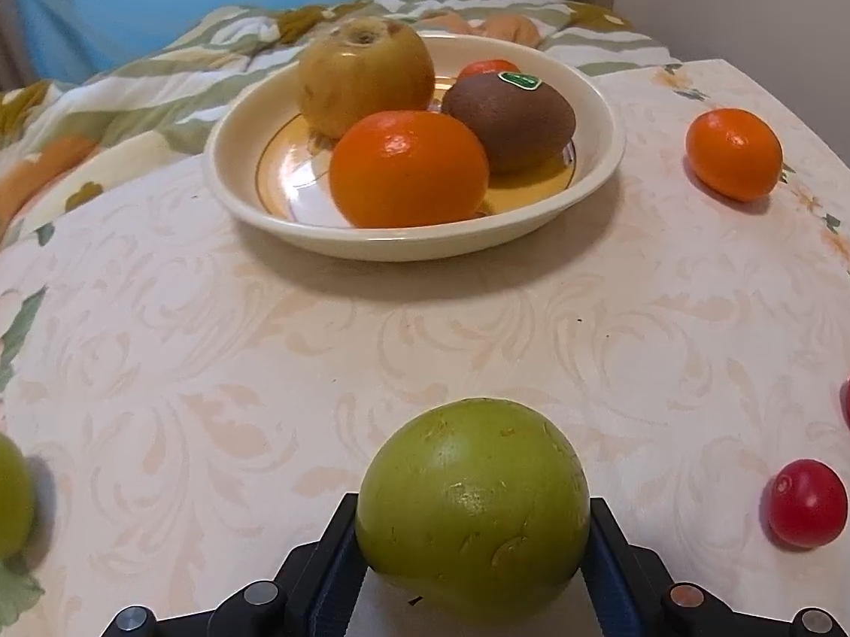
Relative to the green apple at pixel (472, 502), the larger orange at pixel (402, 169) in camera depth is farther.
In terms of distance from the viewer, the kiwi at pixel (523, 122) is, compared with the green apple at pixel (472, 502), farther.
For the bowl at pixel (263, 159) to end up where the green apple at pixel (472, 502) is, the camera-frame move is 4 inches to the right, 5 inches down and 5 inches back.
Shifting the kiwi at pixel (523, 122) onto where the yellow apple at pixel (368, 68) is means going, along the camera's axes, 3 inches to the left, 1 inch up and 0 inches back.
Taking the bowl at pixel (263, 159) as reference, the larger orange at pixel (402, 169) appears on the right side in the photo.
